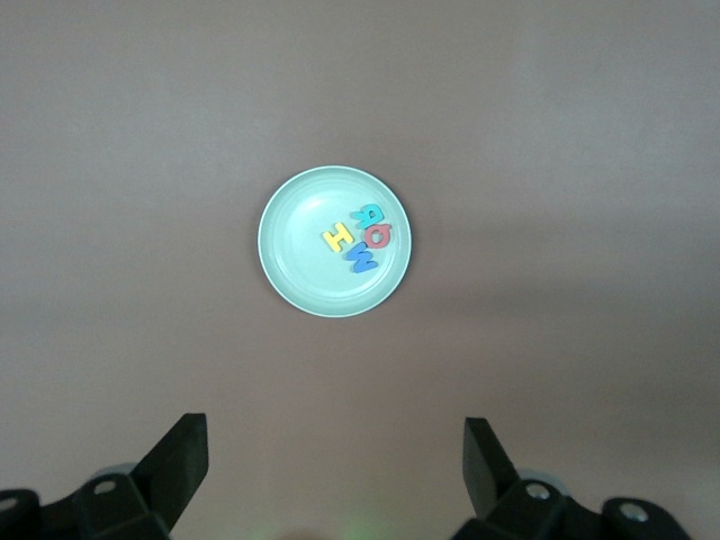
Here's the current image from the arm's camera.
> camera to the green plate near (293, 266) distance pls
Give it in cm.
Depth: 59.4cm.
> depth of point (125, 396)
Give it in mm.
The camera is 631mm from point (125, 396).
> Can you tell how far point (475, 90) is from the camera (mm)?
Around 560mm.
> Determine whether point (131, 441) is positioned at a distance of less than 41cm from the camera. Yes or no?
no
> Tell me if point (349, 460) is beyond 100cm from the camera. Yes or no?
no
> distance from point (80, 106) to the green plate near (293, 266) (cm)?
About 33.6cm apart.
